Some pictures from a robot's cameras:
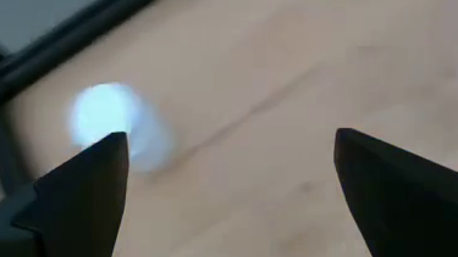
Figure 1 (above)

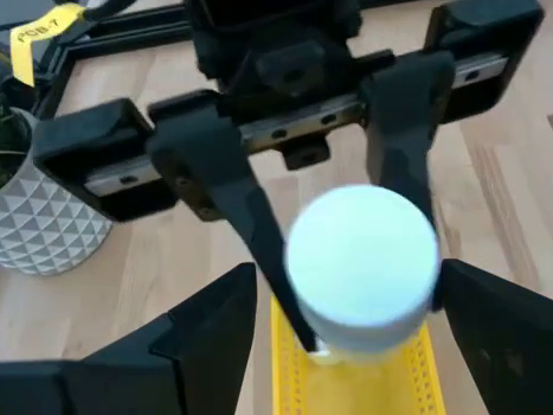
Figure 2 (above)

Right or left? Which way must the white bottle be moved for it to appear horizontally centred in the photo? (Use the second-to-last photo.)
right
